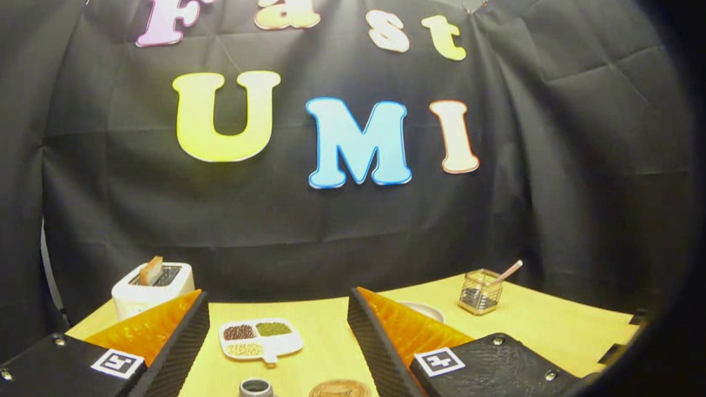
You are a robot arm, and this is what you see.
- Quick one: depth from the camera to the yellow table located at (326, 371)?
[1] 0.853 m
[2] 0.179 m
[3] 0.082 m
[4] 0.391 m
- 4
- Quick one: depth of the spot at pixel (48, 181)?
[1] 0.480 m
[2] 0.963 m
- 1
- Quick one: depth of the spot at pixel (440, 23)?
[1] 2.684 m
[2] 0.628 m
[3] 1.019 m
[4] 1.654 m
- 3
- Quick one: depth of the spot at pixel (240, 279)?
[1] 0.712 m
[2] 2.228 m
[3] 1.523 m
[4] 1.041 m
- 1
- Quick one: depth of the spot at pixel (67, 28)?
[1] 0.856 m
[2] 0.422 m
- 2
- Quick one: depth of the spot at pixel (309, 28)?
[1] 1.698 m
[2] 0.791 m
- 2
